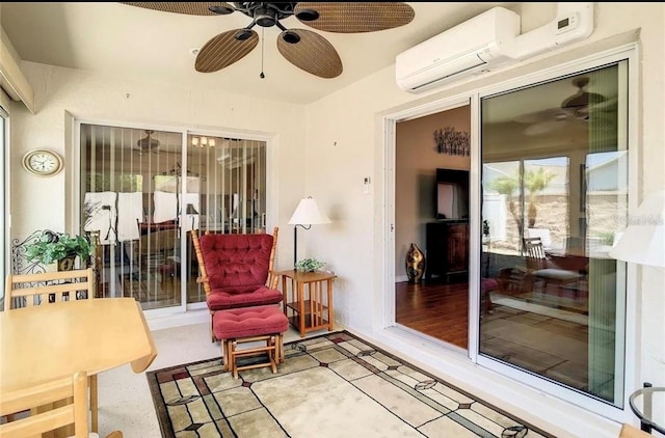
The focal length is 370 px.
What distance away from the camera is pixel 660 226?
4.70 feet

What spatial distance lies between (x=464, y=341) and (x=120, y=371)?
287 cm

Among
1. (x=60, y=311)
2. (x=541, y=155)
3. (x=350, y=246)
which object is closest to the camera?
(x=60, y=311)

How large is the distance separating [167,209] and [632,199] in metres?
4.09

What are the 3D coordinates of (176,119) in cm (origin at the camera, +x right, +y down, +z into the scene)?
(-169, -107, 401)

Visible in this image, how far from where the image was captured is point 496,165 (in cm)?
278

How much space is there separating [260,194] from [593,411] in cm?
379

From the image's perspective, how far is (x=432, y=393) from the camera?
254cm

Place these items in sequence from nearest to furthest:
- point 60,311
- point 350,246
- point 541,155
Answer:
point 60,311, point 541,155, point 350,246

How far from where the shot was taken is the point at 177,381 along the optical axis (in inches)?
107

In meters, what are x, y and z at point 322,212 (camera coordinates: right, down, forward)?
(-0.12, -0.08, 4.51)

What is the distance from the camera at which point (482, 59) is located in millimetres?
2346

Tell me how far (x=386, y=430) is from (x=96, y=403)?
5.29ft

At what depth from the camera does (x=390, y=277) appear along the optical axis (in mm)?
3785

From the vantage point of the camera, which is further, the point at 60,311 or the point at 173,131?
the point at 173,131

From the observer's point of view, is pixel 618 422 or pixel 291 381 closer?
pixel 618 422

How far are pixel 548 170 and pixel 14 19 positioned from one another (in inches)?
148

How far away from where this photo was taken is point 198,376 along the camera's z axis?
281 centimetres

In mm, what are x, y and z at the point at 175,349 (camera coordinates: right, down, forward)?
(-1424, 1180, 3355)

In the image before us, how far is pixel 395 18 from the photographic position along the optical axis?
185cm

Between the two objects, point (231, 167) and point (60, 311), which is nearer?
point (60, 311)

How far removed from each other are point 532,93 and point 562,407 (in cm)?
203

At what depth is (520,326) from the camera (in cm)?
269
